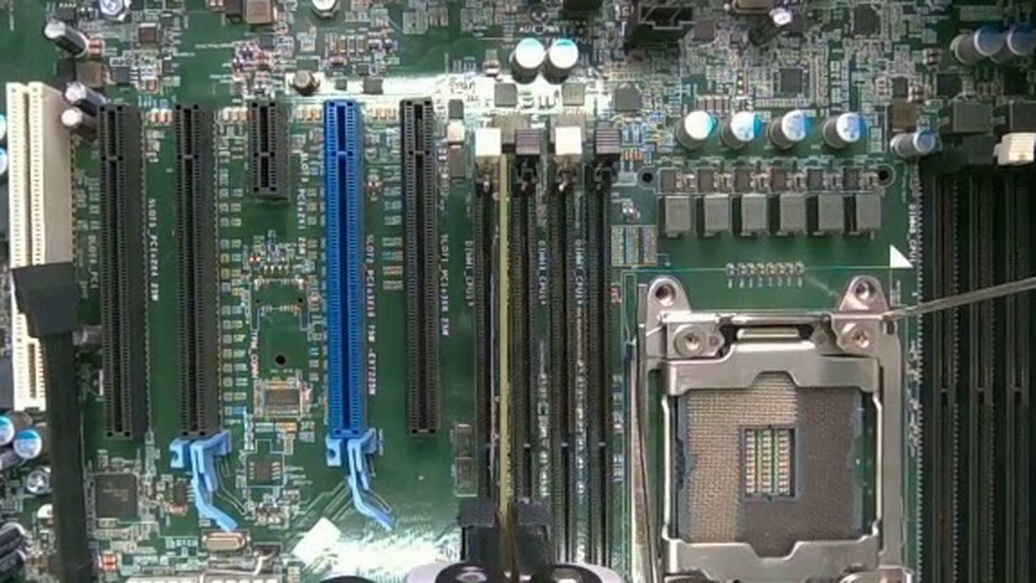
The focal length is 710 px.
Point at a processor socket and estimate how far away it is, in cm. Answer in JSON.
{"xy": [772, 407], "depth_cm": 19.5}
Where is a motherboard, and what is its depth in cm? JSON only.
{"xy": [423, 240], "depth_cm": 19.2}
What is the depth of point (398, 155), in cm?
19.7
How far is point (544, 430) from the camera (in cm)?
19.6
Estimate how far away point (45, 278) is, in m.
0.178
